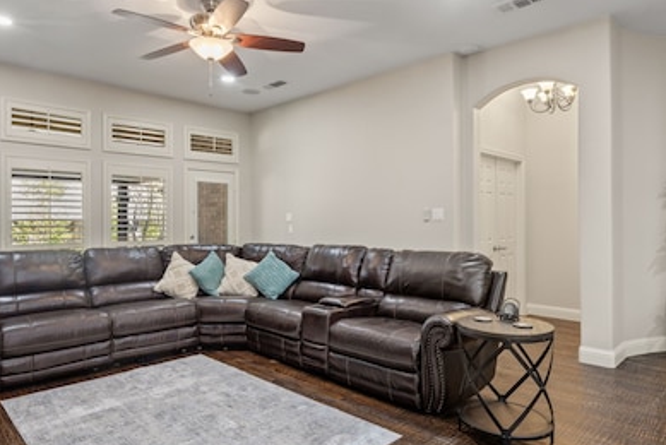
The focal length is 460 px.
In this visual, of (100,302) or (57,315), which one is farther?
(100,302)

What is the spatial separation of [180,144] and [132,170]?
787mm

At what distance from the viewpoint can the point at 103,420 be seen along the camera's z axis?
2.89 meters

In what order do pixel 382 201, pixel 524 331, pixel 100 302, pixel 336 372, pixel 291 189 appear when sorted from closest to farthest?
pixel 524 331
pixel 336 372
pixel 100 302
pixel 382 201
pixel 291 189

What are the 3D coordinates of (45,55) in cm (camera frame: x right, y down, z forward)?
(-291, -168, 455)

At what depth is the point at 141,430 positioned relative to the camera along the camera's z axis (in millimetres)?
2756

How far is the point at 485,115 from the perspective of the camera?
5532 millimetres

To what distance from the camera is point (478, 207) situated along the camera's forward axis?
194 inches

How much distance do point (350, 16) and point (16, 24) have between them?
9.34 ft

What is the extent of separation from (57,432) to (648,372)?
4435mm

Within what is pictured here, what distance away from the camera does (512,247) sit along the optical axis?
6.17 meters

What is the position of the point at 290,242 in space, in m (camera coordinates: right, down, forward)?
(-0.62, 0.28, 6.52)

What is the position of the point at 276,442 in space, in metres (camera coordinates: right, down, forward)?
(-0.33, 1.26, 2.63)

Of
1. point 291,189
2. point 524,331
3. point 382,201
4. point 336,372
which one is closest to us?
point 524,331

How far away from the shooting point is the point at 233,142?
6.91 metres

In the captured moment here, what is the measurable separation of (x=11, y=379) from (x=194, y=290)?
74.6 inches

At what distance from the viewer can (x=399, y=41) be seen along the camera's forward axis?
14.6 ft

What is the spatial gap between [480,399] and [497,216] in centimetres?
349

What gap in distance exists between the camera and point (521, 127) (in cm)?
631

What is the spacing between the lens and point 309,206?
6.25m

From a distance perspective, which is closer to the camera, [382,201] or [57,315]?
[57,315]

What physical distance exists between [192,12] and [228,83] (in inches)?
78.4

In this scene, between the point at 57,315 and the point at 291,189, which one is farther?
the point at 291,189
